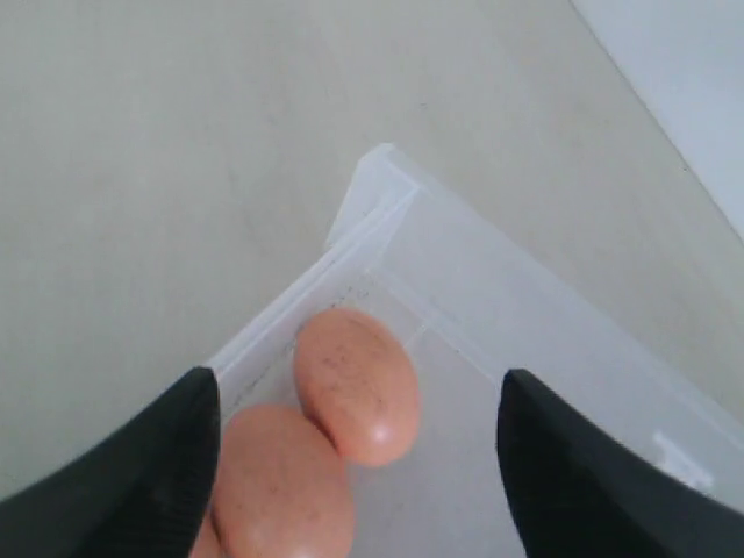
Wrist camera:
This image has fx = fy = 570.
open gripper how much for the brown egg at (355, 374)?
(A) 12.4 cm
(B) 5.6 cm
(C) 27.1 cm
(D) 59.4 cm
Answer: (B)
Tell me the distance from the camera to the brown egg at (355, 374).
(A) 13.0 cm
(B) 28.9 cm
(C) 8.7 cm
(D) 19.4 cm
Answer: (D)
